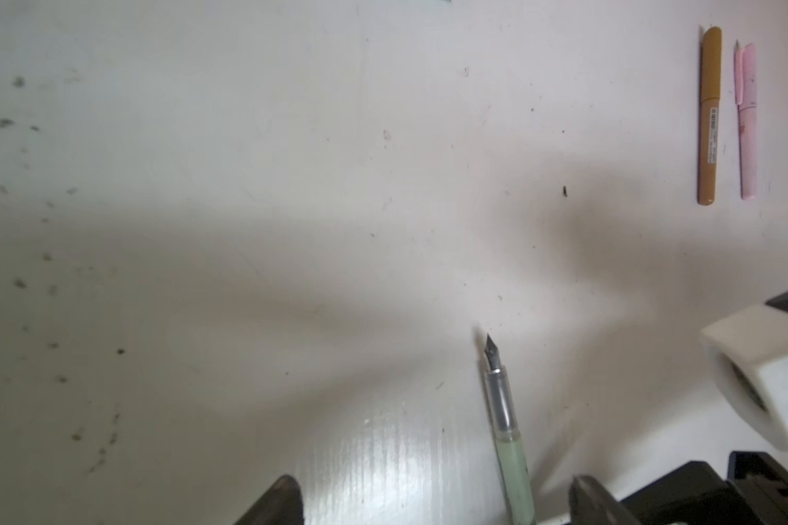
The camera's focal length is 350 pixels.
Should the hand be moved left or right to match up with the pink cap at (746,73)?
right
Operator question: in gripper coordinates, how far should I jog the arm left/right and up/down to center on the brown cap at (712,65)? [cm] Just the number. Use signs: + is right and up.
[22.8, 11.8]
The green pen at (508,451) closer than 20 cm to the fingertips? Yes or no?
Yes
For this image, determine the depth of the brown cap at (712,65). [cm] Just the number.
28.7
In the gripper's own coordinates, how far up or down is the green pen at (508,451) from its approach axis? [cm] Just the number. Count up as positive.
-4.5
